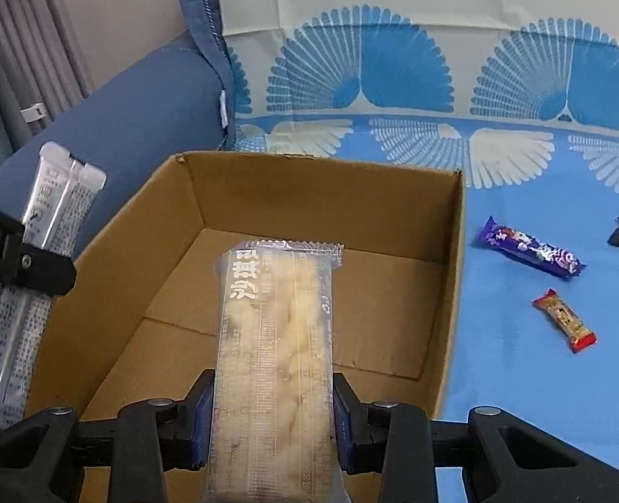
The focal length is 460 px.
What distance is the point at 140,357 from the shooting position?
0.380 m

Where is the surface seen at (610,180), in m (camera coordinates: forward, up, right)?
(0.516, 0.099, 0.404)

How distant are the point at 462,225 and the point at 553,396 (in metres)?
0.169

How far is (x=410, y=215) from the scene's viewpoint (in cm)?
40.1

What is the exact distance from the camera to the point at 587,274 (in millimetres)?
420

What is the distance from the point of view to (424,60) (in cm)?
58.4

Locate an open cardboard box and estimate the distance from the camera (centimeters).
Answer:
(452, 281), 28.4 centimeters

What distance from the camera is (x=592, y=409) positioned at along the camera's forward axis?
31.3 cm

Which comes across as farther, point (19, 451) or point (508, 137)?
point (508, 137)

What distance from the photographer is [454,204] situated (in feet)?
1.232

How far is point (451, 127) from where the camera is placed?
623 mm

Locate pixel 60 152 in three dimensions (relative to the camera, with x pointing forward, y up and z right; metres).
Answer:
(0.206, 0.052, -0.126)

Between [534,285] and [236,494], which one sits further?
[534,285]

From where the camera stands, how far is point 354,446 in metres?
0.093

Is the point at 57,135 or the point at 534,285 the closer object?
the point at 534,285

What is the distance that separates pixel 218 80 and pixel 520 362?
1.791ft

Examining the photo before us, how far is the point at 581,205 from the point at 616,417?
283 mm

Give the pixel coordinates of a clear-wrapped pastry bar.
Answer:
(274, 354)

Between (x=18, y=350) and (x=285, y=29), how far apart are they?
1.874 feet
